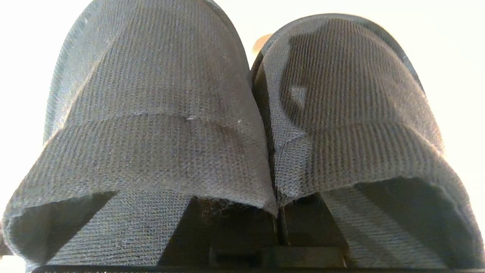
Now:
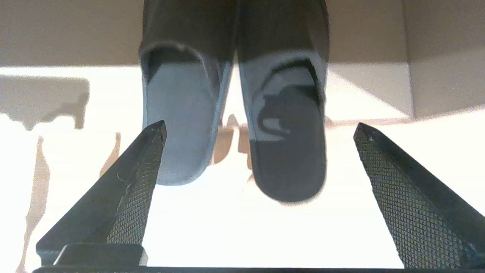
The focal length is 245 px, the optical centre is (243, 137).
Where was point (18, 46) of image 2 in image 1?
out of view
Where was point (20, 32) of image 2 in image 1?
out of view
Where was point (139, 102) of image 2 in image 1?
out of view
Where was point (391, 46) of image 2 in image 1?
out of view
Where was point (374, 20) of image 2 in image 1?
out of view
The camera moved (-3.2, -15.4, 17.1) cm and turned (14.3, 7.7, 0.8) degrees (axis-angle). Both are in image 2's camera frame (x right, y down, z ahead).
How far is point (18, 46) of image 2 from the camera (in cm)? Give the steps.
Same point in image 1: out of view, so can't triangulate
Depth ≈ 26.4 cm
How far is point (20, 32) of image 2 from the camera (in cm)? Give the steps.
Same point in image 1: out of view, so can't triangulate
Depth ≈ 26.5 cm
